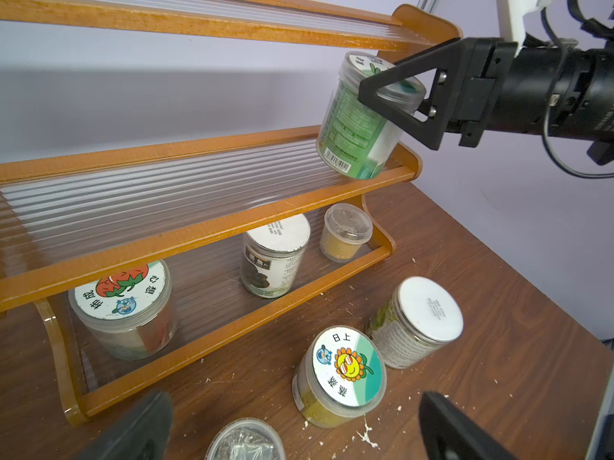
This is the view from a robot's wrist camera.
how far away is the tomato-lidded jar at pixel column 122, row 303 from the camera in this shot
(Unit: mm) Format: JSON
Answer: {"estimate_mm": 221}
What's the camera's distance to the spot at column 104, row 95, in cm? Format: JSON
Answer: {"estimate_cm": 39.0}
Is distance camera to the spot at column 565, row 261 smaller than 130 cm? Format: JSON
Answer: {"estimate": true}
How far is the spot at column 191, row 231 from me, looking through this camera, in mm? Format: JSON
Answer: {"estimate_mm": 224}
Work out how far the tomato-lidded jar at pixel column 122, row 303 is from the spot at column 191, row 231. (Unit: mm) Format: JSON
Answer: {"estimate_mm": 89}
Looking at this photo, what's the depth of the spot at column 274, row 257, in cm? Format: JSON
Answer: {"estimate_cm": 30.8}
